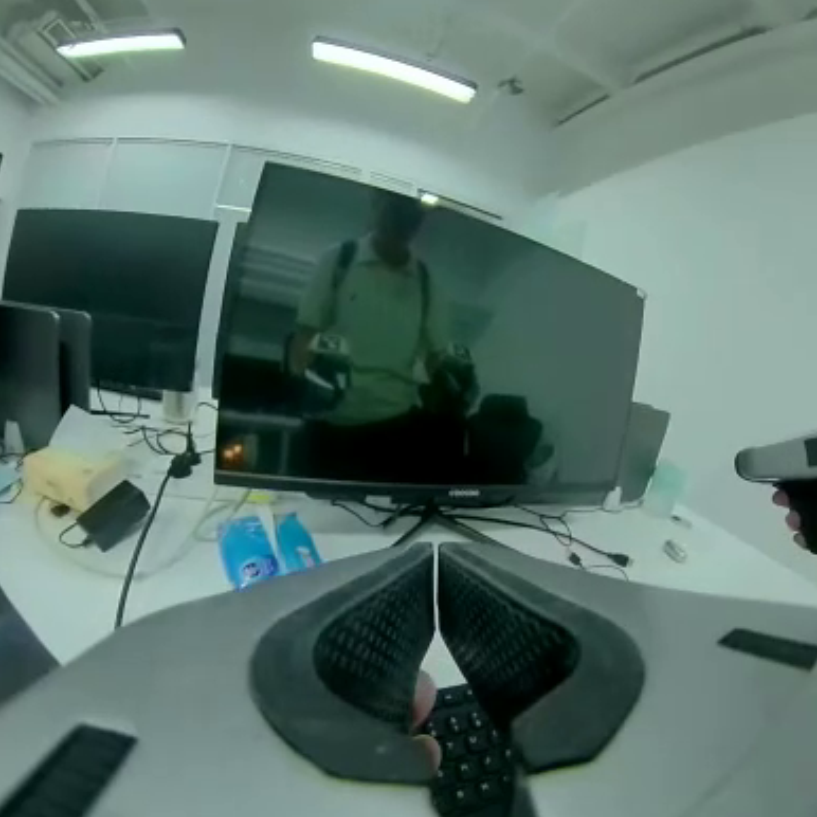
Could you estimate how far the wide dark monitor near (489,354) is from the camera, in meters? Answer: The wide dark monitor near (489,354) sits about 0.399 m away.
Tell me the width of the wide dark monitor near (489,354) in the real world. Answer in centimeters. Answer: Looks like 36.1 cm.
